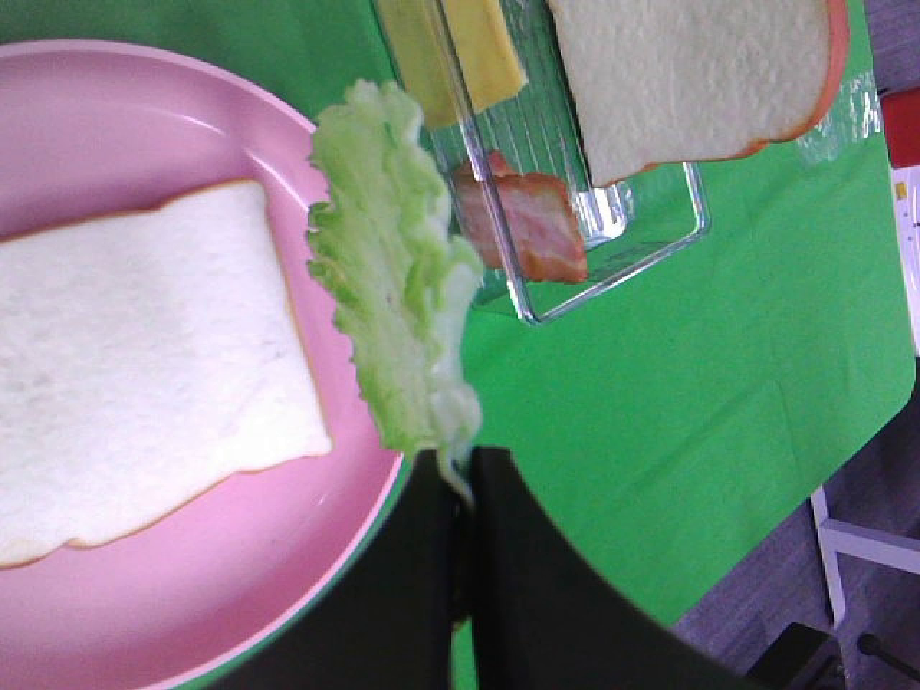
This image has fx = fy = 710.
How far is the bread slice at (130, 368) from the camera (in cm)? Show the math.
True span: about 9.8 cm
Opposite edges: (93, 219), (167, 511)
Apparent span = sqrt((167 - 93)^2 + (511 - 219)^2) = 301 px
Distance = focal length * true span / apparent span = 710 * 9.8 / 301 = 23.1 cm
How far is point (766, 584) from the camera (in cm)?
168.2
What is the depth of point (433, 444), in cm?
11.3
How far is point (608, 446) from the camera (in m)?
0.401
